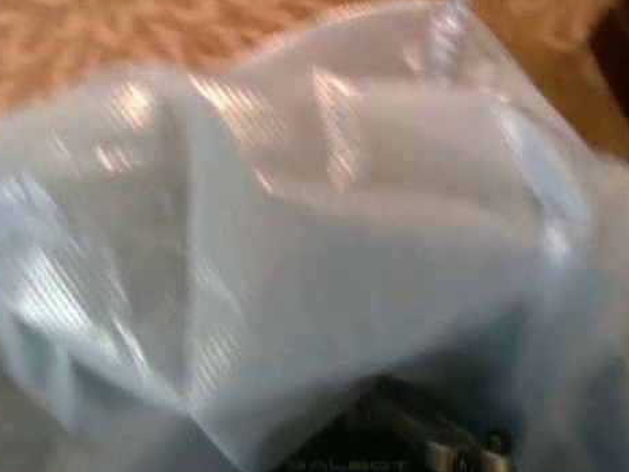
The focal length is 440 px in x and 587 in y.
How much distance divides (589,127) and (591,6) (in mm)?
126

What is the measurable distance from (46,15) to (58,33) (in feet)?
0.07

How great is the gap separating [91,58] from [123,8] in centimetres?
5.2

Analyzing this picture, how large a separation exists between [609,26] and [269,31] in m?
0.33

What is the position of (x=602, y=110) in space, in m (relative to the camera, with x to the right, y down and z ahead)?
(0.284, -0.093, 0.432)

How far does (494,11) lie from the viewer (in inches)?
18.16

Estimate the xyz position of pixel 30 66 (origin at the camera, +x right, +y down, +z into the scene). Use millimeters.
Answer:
(-262, -117, 401)

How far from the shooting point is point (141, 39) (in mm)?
417

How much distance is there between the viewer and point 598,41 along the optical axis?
44.4 cm

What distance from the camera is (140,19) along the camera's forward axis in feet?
1.39

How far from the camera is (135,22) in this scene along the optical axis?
424 millimetres

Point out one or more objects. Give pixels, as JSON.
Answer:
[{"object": "wrinkled garbage bag", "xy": [277, 240]}]

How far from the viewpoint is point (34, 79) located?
39.7 cm

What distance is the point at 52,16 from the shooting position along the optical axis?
1.374ft

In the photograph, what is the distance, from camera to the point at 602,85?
441mm
